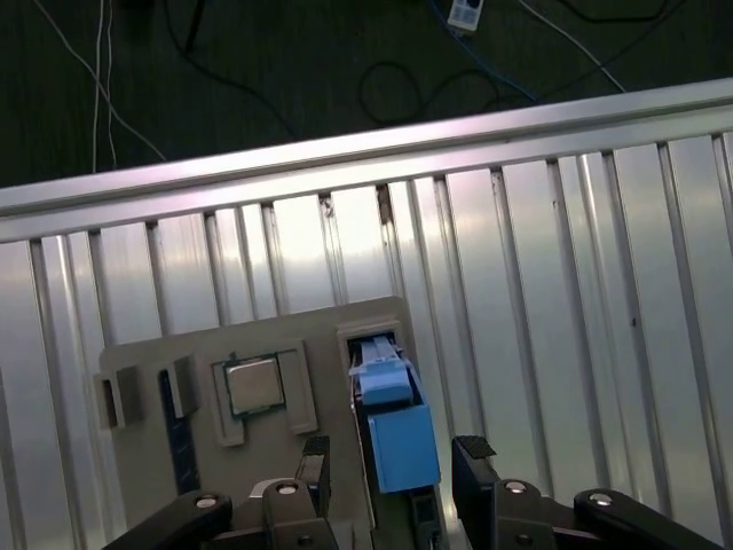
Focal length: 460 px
the spot at pixel (378,160) observed depth: 317 mm
small square silver chip in view: yes
pixel of the ribbed aluminium counter: (550,285)
